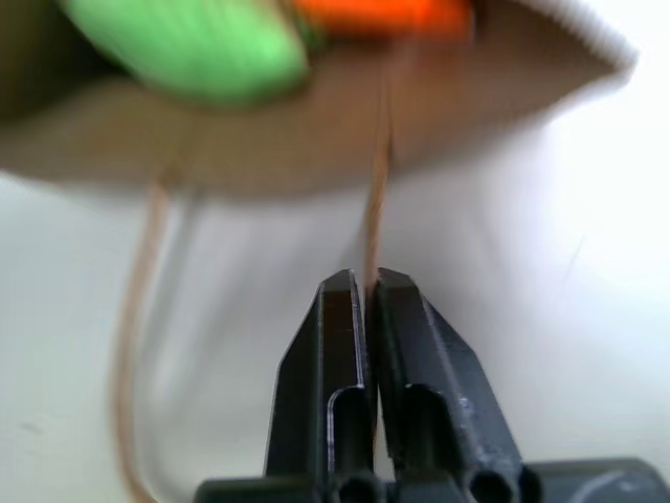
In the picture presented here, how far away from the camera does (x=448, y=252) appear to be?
0.393 feet

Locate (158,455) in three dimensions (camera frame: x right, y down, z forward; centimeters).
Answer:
(-4.5, 5.3, 10.7)

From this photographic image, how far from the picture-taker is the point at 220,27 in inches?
5.17

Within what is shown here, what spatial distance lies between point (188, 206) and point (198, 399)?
62 millimetres

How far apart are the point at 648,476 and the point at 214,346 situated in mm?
100

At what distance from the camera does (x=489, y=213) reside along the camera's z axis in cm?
12.4

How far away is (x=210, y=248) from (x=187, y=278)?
0.040ft

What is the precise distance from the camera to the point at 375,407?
7.2cm

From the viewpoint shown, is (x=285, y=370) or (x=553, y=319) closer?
(x=285, y=370)

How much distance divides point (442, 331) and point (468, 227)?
5.9 centimetres

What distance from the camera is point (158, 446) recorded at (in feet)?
0.35

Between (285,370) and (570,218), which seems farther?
(570,218)

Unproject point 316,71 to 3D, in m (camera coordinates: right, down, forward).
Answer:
(-0.004, -0.061, 0.141)

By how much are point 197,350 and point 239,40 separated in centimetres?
9.9

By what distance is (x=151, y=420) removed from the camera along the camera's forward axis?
0.366 feet

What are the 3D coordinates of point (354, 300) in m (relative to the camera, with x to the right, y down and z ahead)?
(0.005, 0.009, 0.080)

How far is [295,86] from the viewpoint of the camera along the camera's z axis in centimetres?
13.9

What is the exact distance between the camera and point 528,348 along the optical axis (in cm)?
10.5

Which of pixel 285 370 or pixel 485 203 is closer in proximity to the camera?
pixel 285 370

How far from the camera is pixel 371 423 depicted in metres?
0.07

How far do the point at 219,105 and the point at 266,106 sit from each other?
0.052ft
